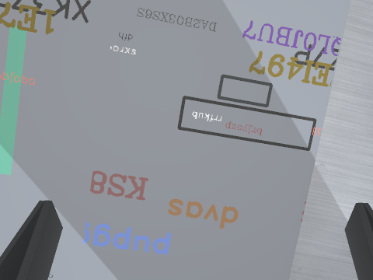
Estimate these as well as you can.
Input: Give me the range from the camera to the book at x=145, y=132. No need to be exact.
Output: Roughly 18 centimetres from the viewpoint.
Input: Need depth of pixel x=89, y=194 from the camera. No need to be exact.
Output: It's roughly 18 centimetres from the lens.
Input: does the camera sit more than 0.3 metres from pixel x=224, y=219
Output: no
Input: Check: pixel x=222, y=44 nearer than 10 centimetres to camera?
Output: no
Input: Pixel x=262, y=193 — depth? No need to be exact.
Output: 19 centimetres.
